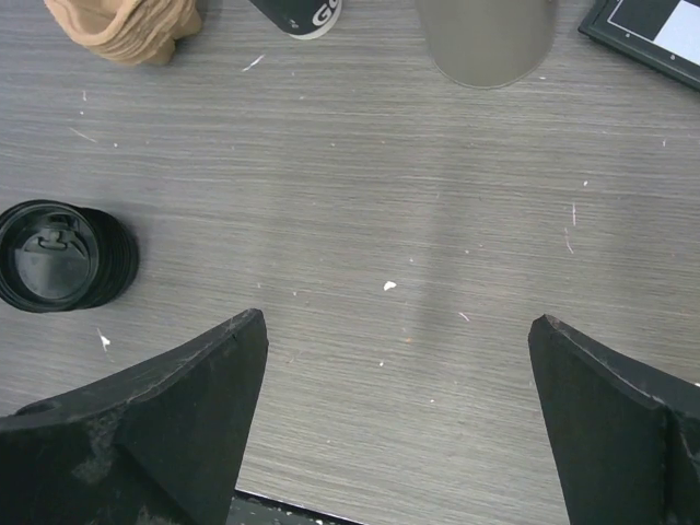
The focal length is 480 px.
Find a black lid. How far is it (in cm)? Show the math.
Pixel: (39, 261)
Opposite edges: (41, 200), (41, 311)
Size in pixels = 311 − 200 = 111 px
Real size ≈ 9.0 cm
Depth = focal length × real size ÷ size in pixels = 480 × 9.0 ÷ 111 = 38.9 cm
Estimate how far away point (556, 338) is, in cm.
12.6
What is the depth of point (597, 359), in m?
0.105
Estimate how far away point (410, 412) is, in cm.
37.3
